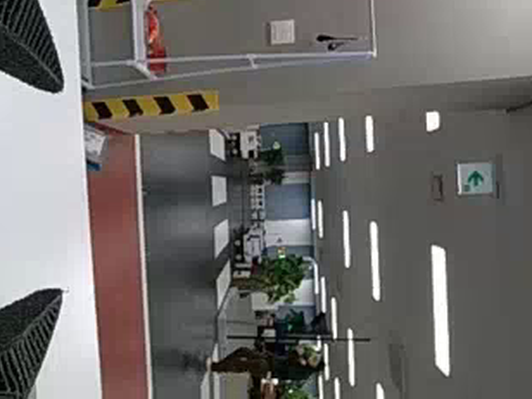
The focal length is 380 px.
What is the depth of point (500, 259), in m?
2.73
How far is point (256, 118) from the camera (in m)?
2.48
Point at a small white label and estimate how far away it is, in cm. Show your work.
Pixel: (475, 173)
Edge pixels: (476, 163), (476, 194)
Span in pixels = 194 - 163 = 31 px
True span ≈ 22.5 cm
Depth = focal length × true span / span in pixels = 380 × 22.5 / 31 = 275.8 cm
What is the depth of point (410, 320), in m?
4.62
